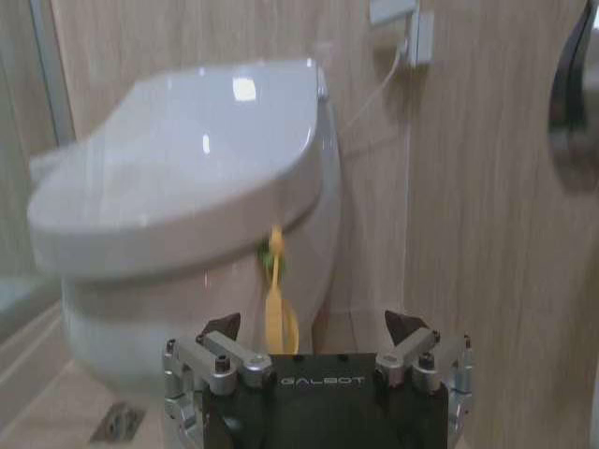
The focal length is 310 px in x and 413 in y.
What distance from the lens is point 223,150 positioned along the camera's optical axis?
389mm

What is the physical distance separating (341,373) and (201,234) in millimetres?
188

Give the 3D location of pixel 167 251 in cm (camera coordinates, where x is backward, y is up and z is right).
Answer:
(-26.8, -1.5, -12.1)

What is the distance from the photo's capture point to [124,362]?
0.278 metres

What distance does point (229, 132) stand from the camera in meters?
0.431

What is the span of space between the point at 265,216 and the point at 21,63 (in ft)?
2.981

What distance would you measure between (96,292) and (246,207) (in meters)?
0.152

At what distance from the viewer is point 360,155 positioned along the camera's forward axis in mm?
855

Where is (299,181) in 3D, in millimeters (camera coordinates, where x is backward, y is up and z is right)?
(-361, 43, -4)

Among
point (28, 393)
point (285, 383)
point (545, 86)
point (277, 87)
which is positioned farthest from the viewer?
point (28, 393)

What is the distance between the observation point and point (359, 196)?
0.875 m

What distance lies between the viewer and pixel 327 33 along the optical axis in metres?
0.799

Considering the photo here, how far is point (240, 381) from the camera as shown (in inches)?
4.85

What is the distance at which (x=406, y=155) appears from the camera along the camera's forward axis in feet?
2.781

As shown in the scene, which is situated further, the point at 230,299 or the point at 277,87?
the point at 277,87

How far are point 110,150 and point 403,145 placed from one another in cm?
70.4

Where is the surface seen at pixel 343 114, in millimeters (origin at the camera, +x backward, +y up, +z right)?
(-842, 240, 117)

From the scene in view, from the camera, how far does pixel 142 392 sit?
0.939 feet

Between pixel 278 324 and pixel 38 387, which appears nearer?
pixel 278 324

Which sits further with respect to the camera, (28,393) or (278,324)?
(28,393)

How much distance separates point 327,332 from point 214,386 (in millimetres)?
822

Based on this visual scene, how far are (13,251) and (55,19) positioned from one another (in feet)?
1.620

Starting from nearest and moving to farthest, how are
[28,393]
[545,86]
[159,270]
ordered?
1. [159,270]
2. [545,86]
3. [28,393]
